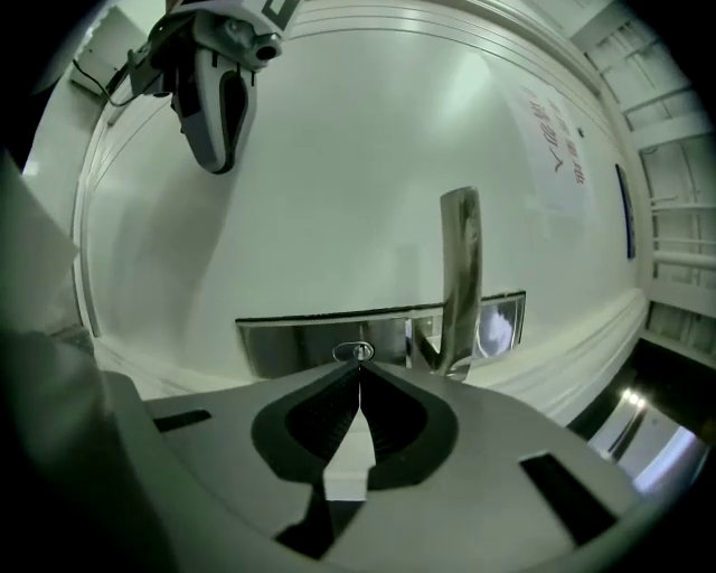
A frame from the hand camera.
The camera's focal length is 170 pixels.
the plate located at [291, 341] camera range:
16.2 cm
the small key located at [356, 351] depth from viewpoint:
15.8 cm
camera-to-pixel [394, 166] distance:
14.9 cm
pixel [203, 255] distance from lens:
16.2 cm
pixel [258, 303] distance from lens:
16.8 cm
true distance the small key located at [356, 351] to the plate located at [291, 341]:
6.7 cm
